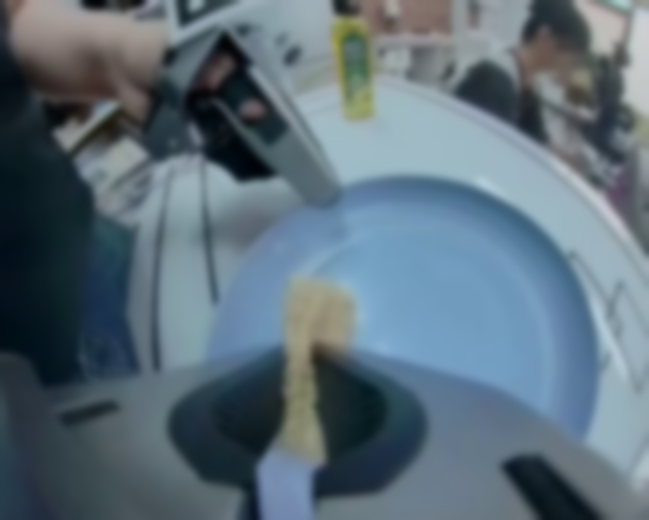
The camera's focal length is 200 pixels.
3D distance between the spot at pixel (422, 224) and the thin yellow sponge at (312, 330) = 122 millimeters.
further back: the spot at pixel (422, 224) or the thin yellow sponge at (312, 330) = The spot at pixel (422, 224).
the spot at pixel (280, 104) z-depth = 96 millimeters.
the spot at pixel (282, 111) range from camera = 98 millimeters.
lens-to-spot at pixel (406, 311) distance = 139 millimeters.
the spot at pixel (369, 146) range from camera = 240 millimeters.
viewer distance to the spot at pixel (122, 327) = 145 millimeters.
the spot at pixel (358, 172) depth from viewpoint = 218 millimeters.
